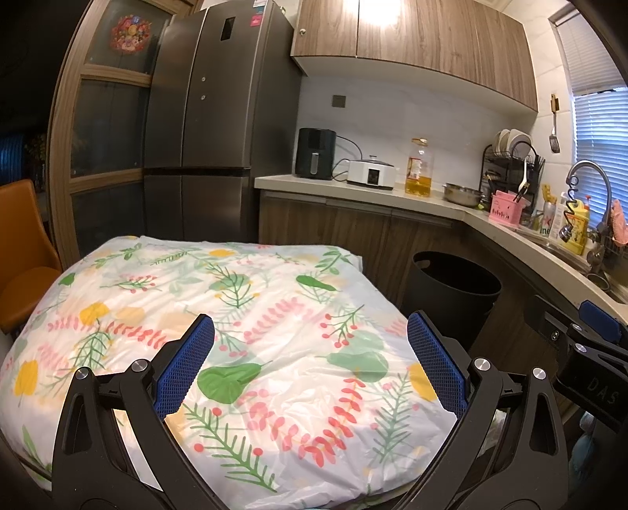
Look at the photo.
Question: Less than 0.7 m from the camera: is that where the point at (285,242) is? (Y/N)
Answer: N.

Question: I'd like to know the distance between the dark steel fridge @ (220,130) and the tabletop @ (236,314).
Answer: I'd say 0.881 m.

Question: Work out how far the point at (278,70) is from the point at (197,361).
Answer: Close to 1.333 m.

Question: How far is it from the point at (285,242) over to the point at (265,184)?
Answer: About 0.293 m, straight-line.

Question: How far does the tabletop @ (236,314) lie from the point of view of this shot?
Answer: 0.359 m, roughly.

